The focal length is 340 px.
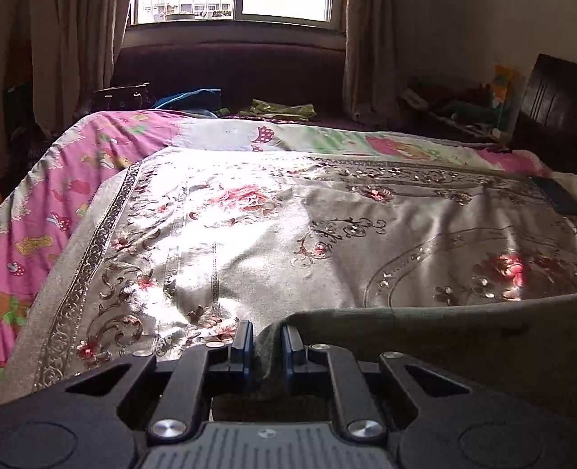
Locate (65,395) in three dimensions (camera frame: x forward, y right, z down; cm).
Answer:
(5.9, -5.2, 3.8)

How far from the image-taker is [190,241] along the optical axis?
1.392 ft

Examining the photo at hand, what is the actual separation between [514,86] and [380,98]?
0.85 meters

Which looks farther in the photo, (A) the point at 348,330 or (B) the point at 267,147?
(B) the point at 267,147

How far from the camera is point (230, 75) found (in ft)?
5.81

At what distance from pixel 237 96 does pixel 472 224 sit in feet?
5.26

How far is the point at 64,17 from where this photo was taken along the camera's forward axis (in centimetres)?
126.6

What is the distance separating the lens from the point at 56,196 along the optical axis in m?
0.51

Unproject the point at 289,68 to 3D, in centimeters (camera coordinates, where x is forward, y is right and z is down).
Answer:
(183.5, 1.9, -99.1)

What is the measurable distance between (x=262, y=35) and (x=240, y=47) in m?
0.22

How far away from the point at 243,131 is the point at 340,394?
899 mm

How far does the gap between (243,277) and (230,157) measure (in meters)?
0.41

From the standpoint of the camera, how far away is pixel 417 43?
186.3cm

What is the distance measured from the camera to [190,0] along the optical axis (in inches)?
69.43

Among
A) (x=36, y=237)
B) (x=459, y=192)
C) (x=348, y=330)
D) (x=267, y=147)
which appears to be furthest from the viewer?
(x=267, y=147)

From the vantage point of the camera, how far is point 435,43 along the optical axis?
1867 millimetres

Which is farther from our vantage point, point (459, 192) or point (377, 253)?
point (459, 192)

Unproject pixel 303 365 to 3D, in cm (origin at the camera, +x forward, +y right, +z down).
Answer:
(10.3, 0.5, 4.2)

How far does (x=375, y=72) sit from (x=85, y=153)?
5.745 feet

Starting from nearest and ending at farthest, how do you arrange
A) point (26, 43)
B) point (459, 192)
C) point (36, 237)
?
point (36, 237)
point (459, 192)
point (26, 43)

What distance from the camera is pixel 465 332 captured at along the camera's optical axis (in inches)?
6.15

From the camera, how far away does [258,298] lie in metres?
0.35

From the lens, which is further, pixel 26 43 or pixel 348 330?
pixel 26 43
